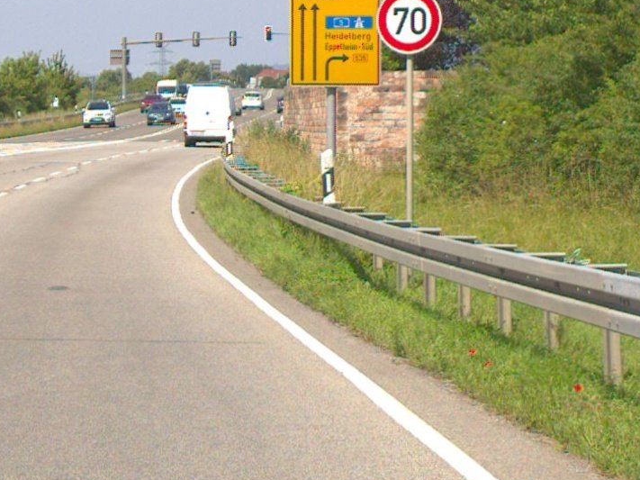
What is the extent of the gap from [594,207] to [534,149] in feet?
34.9

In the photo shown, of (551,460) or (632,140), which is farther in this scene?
(632,140)

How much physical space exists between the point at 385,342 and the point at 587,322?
114 inches

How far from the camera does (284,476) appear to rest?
43.8 feet

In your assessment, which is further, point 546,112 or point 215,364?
point 546,112

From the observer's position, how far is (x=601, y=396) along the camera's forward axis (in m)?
16.9

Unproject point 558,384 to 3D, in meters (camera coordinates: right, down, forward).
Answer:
(1.31, 0.79, 17.14)

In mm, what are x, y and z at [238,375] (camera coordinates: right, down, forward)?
(-496, 818, 18851)

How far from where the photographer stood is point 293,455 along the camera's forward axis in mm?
14166

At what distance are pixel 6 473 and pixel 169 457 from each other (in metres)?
0.95

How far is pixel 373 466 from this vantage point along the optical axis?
45.1 feet

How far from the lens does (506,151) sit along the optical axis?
161 feet

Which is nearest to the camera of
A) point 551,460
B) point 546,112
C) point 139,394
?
point 551,460

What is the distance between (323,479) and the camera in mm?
13215

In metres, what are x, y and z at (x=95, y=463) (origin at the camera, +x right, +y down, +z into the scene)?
(-1.00, 0.99, 13.77)

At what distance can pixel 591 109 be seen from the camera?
4220 cm

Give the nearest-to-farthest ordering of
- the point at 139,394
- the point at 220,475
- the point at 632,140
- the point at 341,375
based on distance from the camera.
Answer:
the point at 220,475
the point at 139,394
the point at 341,375
the point at 632,140

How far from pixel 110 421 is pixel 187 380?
8.60 ft

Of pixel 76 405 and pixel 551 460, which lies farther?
pixel 76 405

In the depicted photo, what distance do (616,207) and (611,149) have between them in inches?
220

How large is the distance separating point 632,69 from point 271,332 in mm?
19850

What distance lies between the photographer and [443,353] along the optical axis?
2043 cm

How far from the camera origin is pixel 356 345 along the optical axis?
21.8m
